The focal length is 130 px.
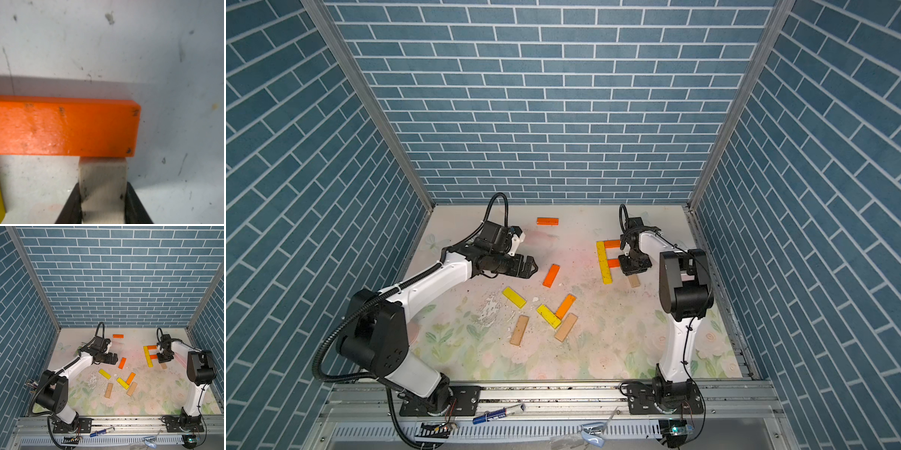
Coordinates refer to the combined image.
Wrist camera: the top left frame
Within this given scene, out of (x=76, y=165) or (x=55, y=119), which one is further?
(x=76, y=165)

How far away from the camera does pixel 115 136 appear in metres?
0.067

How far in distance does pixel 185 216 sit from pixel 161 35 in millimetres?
130

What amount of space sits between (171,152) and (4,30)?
0.388ft

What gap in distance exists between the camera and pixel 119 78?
0.240 feet

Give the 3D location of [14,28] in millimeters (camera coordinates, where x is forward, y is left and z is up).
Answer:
(59, 48, 38)

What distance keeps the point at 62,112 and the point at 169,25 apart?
6.8cm

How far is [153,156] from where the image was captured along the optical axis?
0.296 feet

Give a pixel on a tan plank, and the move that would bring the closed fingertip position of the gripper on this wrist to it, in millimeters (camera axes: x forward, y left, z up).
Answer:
[103, 175], offset (-22, -4, 19)

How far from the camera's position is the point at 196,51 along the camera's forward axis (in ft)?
0.244

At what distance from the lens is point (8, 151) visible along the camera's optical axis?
2.45 inches

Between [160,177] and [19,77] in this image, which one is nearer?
[19,77]

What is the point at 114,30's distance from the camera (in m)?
0.066

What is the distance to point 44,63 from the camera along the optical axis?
6.5cm

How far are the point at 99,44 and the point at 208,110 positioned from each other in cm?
7.6

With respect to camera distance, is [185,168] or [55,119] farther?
[185,168]

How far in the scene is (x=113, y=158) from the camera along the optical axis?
0.241 ft

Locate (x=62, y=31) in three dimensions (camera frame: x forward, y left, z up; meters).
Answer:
(0.063, 0.025, 0.038)
